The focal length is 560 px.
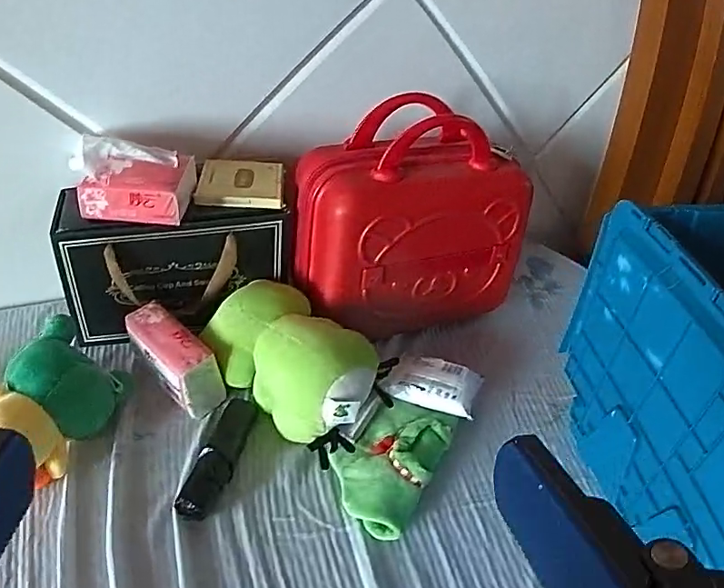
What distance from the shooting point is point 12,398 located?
0.473 metres

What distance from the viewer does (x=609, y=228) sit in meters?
0.496

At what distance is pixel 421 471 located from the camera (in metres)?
0.554

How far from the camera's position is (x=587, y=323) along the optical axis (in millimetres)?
545

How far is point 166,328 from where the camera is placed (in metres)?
0.589

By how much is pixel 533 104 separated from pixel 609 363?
0.531 m

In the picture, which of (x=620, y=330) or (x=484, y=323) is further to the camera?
(x=484, y=323)

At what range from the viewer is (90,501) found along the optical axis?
1.639 feet

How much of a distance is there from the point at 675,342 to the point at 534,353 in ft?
1.161

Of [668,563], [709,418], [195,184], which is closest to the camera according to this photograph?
[668,563]

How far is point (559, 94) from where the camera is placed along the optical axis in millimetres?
881

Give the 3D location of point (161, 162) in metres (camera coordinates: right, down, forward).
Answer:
(-0.219, -0.146, 0.576)

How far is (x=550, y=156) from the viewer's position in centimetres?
95.9

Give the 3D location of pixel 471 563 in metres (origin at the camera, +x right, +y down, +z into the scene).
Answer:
(0.120, 0.269, 0.514)

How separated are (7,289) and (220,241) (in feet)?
1.170

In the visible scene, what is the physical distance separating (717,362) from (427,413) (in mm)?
332

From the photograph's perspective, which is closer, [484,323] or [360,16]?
[360,16]

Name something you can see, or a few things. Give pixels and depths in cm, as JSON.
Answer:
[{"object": "tan box", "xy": [241, 184], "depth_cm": 64.8}, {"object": "yellow duck", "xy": [44, 397], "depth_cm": 49.2}, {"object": "black tube", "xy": [216, 456], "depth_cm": 54.0}, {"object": "pink tissue pack", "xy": [175, 356], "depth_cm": 56.4}, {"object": "green crocodile plush", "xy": [389, 470], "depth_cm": 55.5}, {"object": "light green plush", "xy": [293, 361], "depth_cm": 56.3}]
